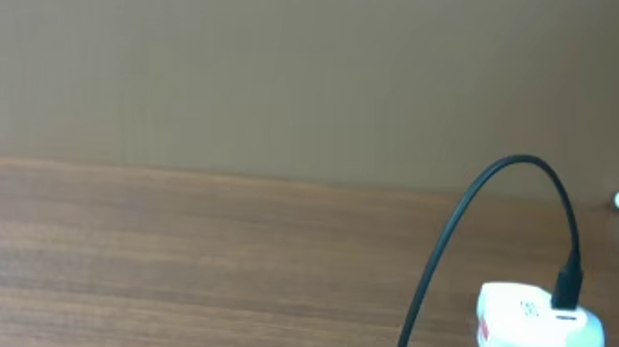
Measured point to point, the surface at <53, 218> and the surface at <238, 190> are 17.2 cm apart.
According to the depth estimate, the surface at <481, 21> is 56.8 cm from the camera.
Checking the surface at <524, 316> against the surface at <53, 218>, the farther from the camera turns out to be the surface at <53, 218>.
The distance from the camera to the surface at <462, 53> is 58.2 cm.
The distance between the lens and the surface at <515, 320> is 33.7 cm.
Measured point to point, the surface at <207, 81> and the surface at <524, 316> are 39.5 cm apart.
